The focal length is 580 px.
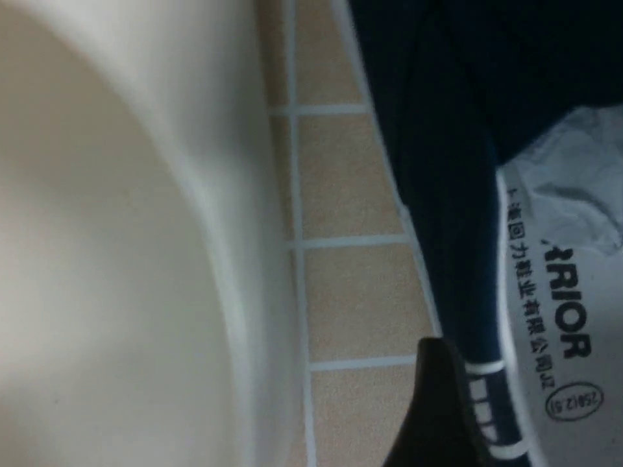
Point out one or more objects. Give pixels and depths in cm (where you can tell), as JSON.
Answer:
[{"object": "grey insole", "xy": [585, 311], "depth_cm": 16.4}, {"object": "navy side wall", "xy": [448, 194]}]

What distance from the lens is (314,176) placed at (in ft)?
0.59

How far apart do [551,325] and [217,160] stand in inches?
4.13

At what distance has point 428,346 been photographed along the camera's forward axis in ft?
0.36

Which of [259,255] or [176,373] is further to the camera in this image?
[176,373]

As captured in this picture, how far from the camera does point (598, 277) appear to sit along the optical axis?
161mm

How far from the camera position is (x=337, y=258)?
183 millimetres

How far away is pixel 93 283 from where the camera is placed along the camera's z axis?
167 mm

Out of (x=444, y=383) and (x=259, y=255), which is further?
(x=259, y=255)

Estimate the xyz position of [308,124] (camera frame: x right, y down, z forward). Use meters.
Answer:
(-0.001, -0.033, 0.177)

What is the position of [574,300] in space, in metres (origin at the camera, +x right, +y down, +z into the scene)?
(0.075, 0.019, 0.163)

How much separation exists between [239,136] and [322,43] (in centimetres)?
5.2

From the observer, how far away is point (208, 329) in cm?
16.7

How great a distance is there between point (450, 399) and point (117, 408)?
0.12 meters

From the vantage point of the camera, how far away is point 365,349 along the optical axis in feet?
0.61

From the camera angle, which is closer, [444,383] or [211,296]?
[444,383]

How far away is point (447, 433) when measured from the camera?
83mm

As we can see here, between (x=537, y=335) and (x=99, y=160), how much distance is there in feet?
0.43
